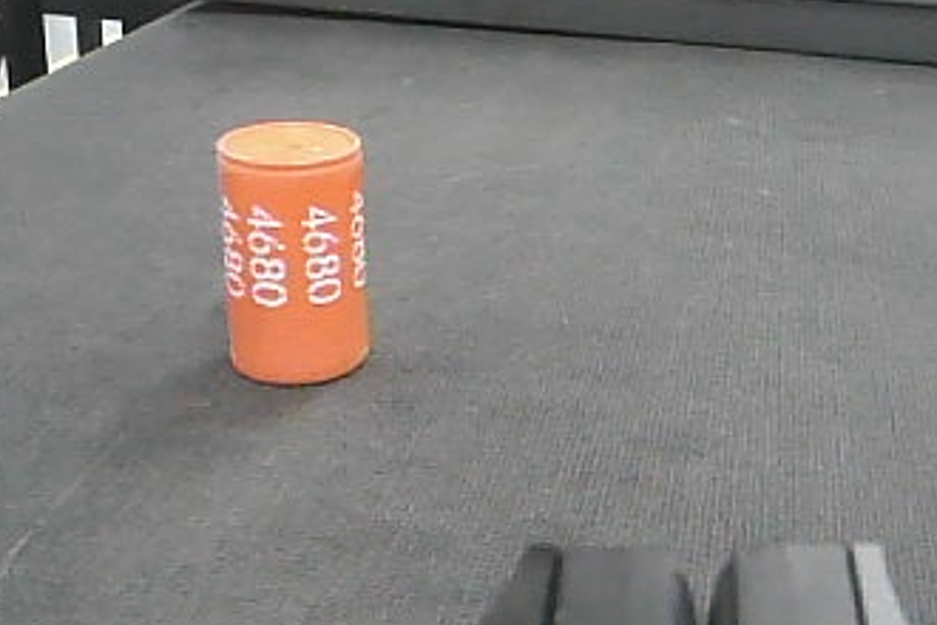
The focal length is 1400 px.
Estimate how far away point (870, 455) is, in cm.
44.9
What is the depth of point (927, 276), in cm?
59.5
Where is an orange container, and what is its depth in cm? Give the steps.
Position in the image: (291, 174)
Opposite edges: (288, 122), (299, 383)
Size in the image = sqrt((299 - 288)^2 + (383 - 122)^2) = 261 px
True size ≈ 8.7 cm
Depth = focal length * true size / size in the image = 1400 * 8.7 / 261 = 46.7 cm
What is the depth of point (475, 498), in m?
0.41
